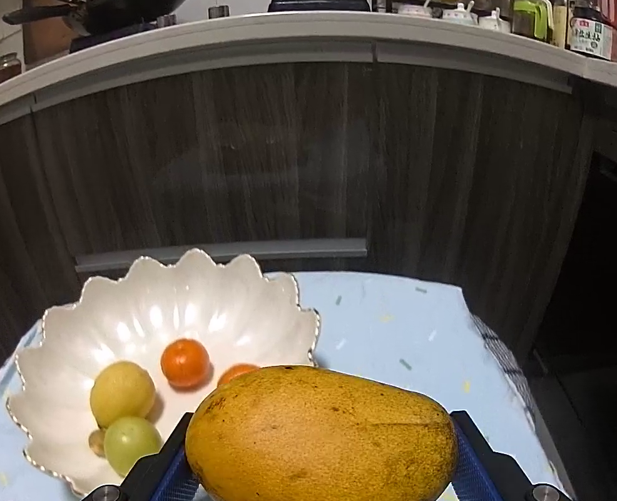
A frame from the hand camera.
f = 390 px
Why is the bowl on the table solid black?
The bowl isn't black; it is white with a scalloped rim.
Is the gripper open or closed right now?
Partly open, around an object
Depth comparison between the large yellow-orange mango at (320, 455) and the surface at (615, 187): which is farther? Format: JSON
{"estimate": "surface at (615, 187)"}
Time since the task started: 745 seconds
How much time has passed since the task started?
745 seconds have passed since the task started.
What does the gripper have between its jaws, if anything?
It is holding a large yellow-orange fruit that looks like a mango or papaya.
